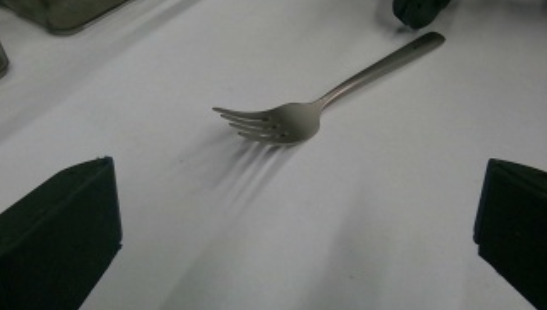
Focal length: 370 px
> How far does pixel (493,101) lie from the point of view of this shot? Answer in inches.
~8.6 inches
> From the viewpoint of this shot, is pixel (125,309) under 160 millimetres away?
yes
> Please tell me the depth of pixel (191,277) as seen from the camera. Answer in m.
~0.126 metres
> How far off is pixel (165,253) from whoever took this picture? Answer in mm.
~129 millimetres
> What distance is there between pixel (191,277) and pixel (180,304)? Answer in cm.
~0.9 centimetres
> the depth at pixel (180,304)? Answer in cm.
~12.0 centimetres
